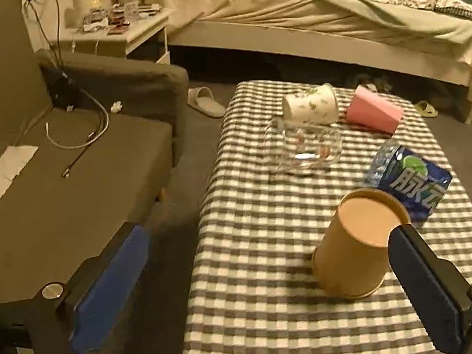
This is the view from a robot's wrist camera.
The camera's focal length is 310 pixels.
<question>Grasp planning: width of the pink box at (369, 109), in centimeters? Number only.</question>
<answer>6.2</answer>
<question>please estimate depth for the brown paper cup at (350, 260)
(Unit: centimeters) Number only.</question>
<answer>26.6</answer>
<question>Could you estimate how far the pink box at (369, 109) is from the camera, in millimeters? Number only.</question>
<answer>535</answer>
